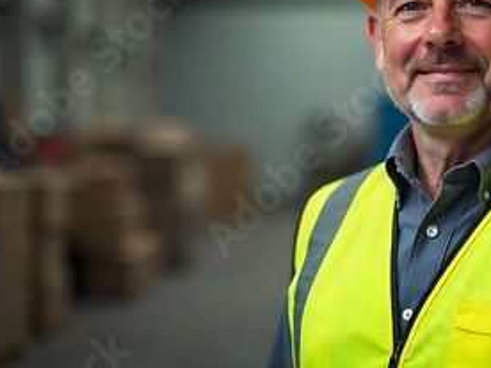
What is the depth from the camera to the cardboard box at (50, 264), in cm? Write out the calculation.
Edges: (52, 234), (52, 288)
True size across the line of sight ~ 35.8 cm
Size in the image = 288 - 234 = 54 px
Focal length ~ 890 px
Distance from the camera = focal length * true size / size in the image = 890 * 35.8 / 54 = 590.0 cm
